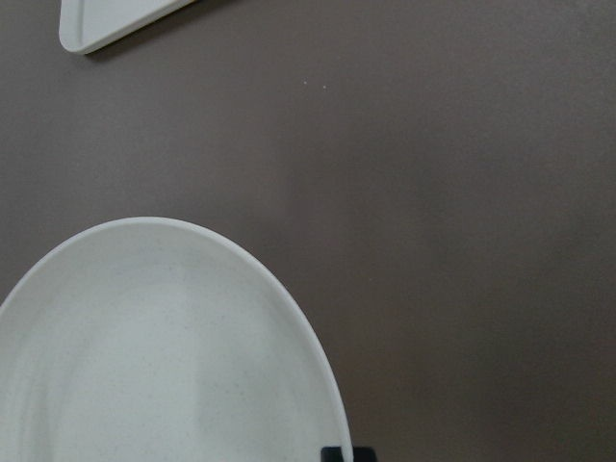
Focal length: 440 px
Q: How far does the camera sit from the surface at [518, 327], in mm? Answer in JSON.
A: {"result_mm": 204}
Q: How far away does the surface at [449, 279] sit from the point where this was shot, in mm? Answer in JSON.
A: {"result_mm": 221}
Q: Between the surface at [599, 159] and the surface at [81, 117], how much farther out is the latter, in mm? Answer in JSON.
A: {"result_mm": 179}
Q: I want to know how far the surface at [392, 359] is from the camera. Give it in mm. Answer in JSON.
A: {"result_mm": 226}
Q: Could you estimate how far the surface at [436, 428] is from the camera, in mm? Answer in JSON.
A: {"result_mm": 211}
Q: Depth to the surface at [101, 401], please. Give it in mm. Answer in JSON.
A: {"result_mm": 220}
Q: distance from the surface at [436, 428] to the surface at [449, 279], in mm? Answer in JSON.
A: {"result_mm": 71}
